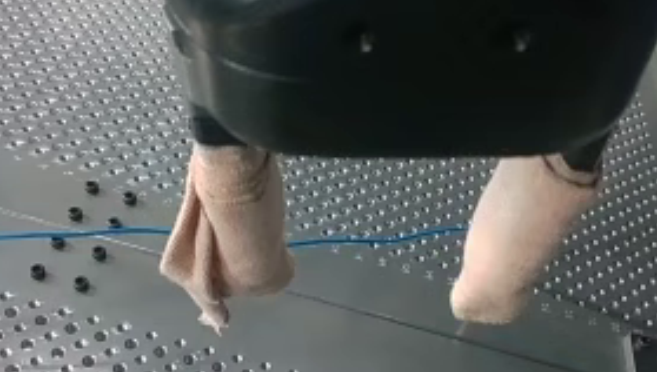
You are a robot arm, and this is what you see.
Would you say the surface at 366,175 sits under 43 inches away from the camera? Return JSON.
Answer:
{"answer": true}
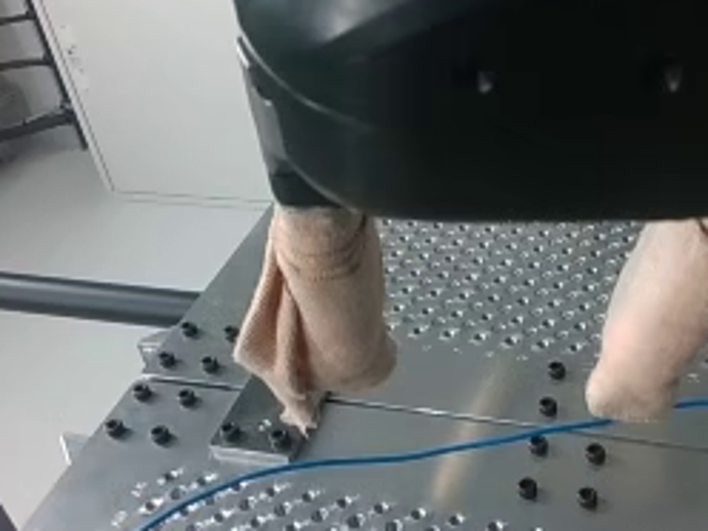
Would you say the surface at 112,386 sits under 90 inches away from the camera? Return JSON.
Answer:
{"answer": true}
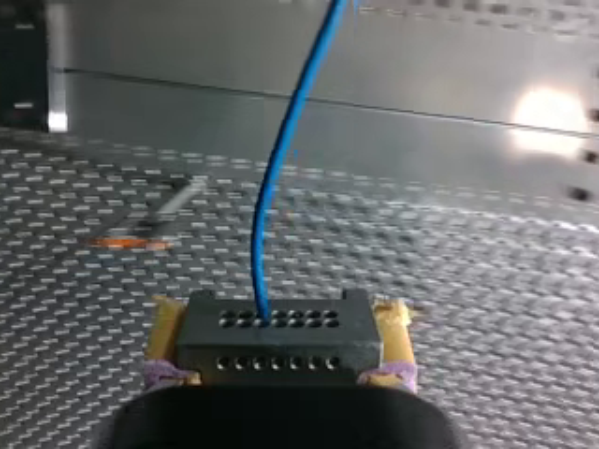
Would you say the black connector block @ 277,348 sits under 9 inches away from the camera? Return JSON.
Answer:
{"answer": true}
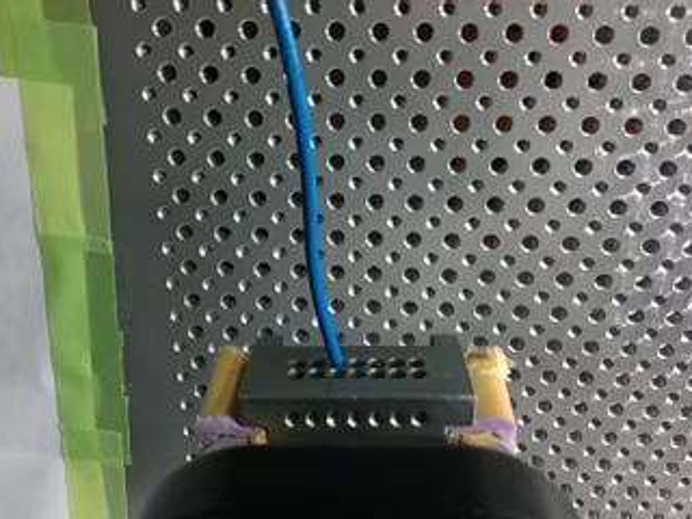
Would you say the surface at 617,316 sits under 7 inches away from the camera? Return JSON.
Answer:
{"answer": false}
